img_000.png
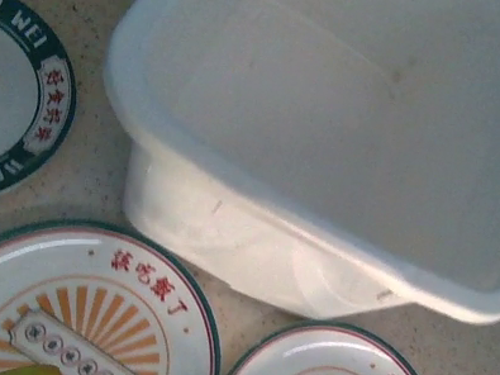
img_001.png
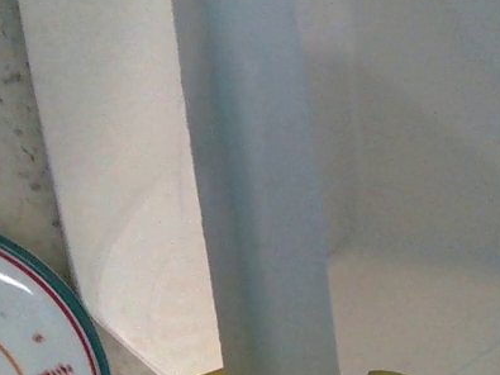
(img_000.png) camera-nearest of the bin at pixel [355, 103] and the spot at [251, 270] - the spot at [251, 270]
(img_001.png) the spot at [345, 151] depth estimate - 11.9 in
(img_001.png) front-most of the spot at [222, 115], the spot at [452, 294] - the spot at [222, 115]
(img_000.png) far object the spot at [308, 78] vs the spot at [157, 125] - the spot at [308, 78]
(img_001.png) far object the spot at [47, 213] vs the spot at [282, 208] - the spot at [47, 213]
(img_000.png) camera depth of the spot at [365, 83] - 19.4 in
